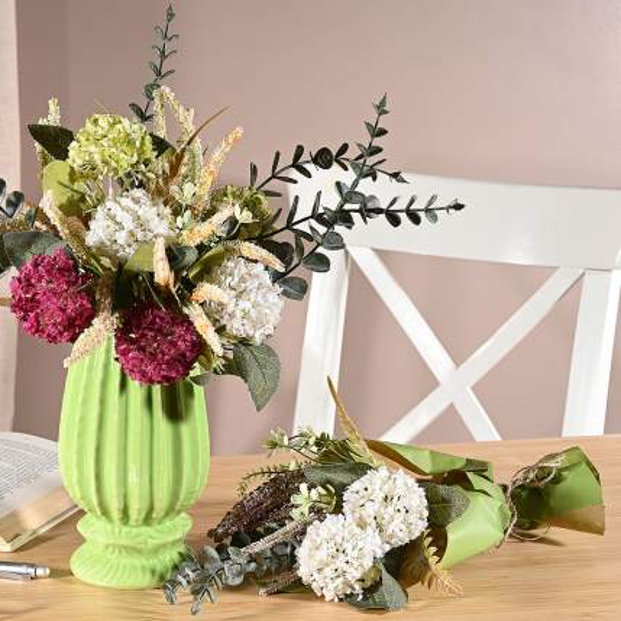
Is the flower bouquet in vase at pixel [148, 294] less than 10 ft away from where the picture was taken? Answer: yes
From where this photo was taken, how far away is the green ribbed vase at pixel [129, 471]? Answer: 5.5 ft
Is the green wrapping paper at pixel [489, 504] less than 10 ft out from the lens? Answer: yes
